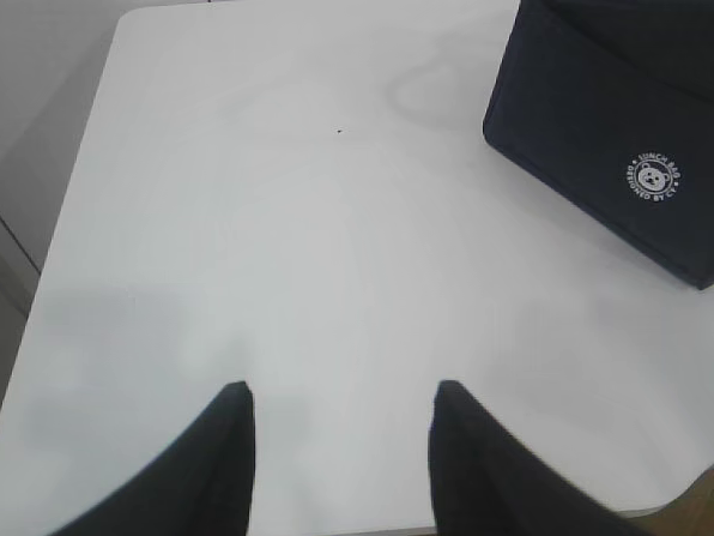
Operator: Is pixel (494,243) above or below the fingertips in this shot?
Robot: Pixel (494,243) appears above the fingertips in the shot.
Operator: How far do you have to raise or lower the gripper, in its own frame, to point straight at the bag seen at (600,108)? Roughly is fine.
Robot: It's 0.03 m up.
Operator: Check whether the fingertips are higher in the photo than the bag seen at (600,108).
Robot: No.
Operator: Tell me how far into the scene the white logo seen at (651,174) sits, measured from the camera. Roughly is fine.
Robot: Depth: 0.35 m.
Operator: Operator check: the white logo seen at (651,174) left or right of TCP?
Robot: Right for the white logo seen at (651,174).
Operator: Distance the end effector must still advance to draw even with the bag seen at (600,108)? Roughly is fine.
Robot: 0.27 m forward.
